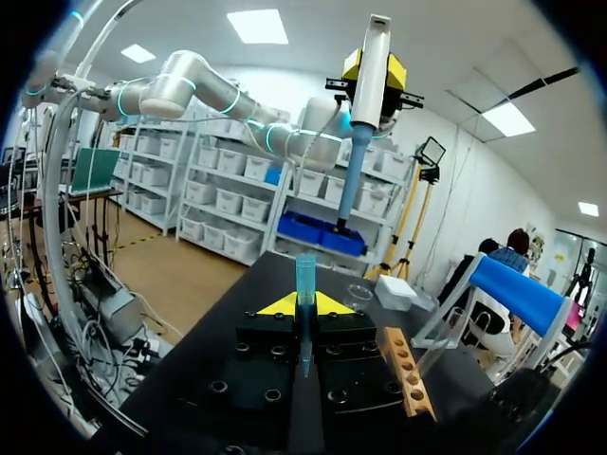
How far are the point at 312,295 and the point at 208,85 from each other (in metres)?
0.59

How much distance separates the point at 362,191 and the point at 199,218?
1911 millimetres

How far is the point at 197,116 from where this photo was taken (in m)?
1.95

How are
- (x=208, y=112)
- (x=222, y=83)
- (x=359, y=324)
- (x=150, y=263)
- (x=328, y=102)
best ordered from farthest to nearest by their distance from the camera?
(x=208, y=112) > (x=150, y=263) > (x=222, y=83) > (x=328, y=102) > (x=359, y=324)

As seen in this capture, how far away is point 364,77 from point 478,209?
3255 millimetres

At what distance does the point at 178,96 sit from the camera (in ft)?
1.10

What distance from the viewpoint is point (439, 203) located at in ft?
7.36

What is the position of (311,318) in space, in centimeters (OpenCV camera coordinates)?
(0.2, 5.4, 10.3)

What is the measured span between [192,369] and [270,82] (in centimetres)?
297.4

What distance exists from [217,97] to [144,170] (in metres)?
2.60

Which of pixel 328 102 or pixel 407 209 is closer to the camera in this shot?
pixel 328 102

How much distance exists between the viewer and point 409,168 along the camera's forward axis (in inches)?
69.18

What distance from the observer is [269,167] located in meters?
1.97

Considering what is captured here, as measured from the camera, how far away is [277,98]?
226.8cm

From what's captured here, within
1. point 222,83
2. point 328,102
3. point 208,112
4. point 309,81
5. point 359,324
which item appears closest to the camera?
point 359,324

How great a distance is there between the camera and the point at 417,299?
0.61 metres

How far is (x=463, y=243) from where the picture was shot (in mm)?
2286

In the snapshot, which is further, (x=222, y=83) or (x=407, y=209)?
(x=407, y=209)

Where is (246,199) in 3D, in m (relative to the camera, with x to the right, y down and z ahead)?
(-0.641, -0.237, 2.016)

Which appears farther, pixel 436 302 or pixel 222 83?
pixel 436 302

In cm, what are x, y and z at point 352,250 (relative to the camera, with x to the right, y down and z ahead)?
(42.5, 27.1, 186.4)

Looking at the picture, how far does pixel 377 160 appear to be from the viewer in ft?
5.99

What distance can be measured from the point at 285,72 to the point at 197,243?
2.52m
